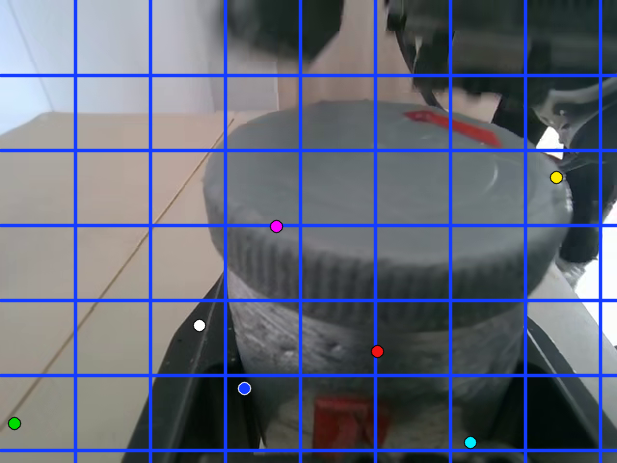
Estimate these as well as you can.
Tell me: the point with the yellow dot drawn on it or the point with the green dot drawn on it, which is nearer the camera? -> The point with the yellow dot drawn on it.
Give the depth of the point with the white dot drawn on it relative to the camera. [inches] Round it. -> Approximately 3 inches.
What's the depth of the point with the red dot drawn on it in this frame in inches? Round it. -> Approximately 2 inches.
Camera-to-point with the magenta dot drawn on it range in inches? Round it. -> Approximately 2 inches.
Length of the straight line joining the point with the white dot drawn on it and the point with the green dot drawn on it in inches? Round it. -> Approximately 10 inches.
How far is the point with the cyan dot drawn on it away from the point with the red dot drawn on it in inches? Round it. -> Approximately 1 inch.
